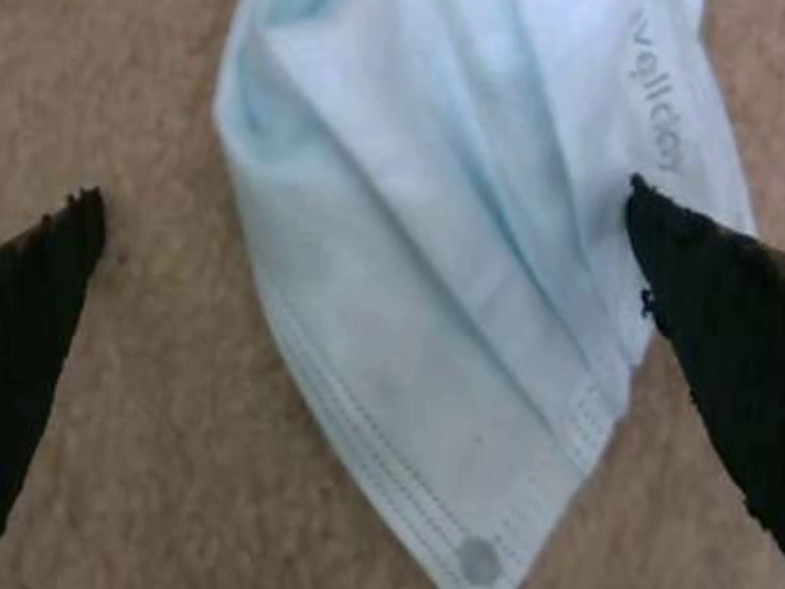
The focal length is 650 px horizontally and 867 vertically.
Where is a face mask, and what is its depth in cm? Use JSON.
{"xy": [460, 52], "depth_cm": 10.8}
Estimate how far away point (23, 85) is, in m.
0.116
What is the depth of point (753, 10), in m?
0.133
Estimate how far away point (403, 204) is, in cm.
10.6
